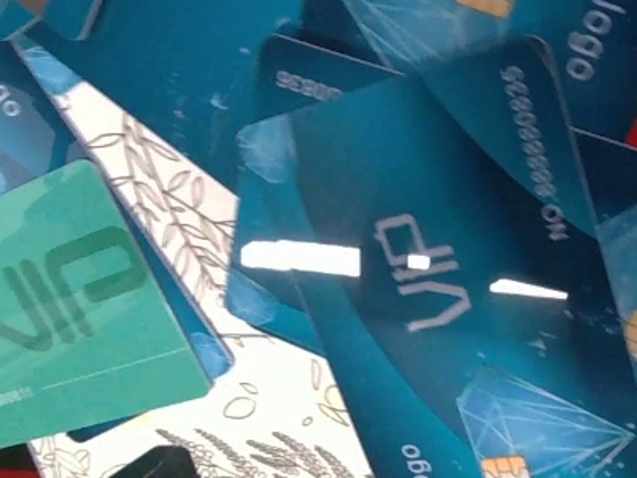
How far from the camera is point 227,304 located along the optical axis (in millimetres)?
135

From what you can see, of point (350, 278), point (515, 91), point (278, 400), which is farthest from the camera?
point (278, 400)

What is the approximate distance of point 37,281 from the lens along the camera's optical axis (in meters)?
0.15

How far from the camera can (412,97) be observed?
104 millimetres

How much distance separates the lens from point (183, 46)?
122mm

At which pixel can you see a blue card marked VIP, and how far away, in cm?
(450,312), 11.4 cm

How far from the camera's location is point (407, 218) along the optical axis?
112 mm

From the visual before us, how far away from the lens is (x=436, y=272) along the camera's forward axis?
11.3cm

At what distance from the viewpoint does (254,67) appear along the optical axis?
0.12 meters

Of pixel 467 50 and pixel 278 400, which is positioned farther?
pixel 278 400

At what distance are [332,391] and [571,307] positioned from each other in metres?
0.05

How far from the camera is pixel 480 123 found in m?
0.10

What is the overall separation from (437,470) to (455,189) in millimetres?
56

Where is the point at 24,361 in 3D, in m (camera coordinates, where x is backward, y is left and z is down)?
(-0.166, 0.065, 0.028)

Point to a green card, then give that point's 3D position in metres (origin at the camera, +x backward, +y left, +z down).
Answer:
[30, 305], at (-0.158, 0.061, 0.014)

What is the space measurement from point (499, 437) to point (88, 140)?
9.5cm

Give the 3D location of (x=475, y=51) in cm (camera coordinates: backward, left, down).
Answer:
(-10.0, -2.4, -2.8)

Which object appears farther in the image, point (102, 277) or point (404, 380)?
point (102, 277)

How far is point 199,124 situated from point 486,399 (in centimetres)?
7.1
